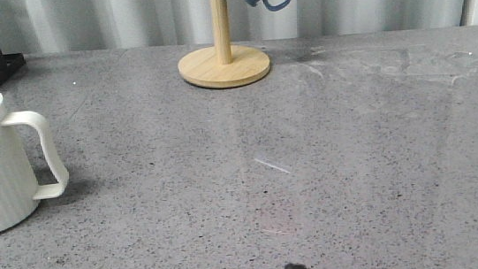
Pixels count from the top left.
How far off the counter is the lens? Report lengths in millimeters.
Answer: 229
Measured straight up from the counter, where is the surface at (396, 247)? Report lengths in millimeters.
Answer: 0
